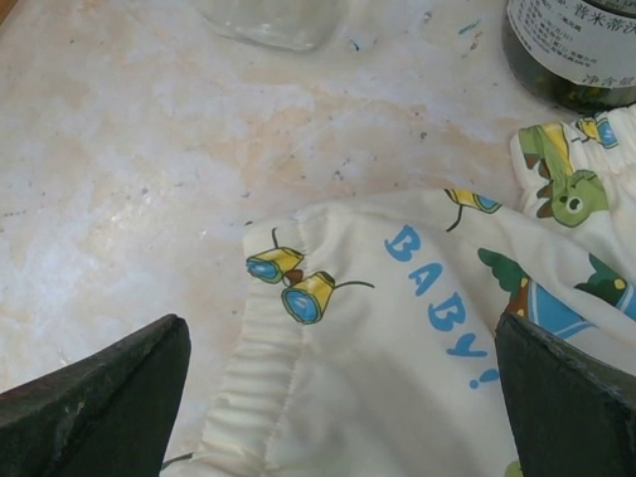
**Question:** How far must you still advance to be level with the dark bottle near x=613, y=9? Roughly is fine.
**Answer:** 3 inches

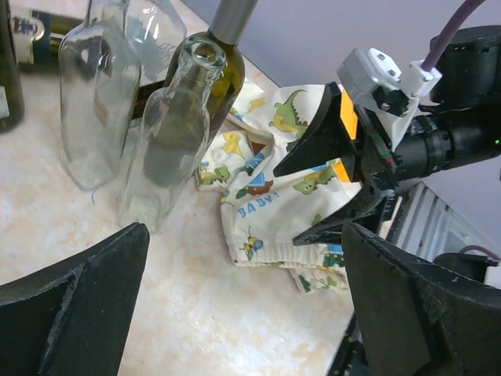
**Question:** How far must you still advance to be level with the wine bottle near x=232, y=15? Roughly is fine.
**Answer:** 8 inches

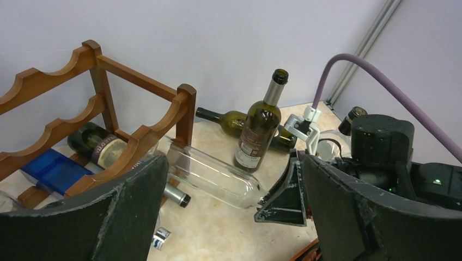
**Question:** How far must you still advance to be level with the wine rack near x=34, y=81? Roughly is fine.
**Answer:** 8 inches

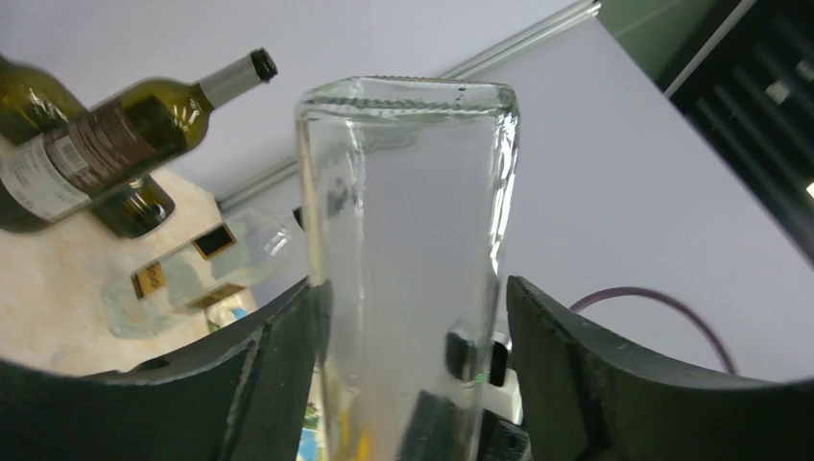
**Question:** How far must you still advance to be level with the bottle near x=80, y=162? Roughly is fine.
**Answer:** 8 inches

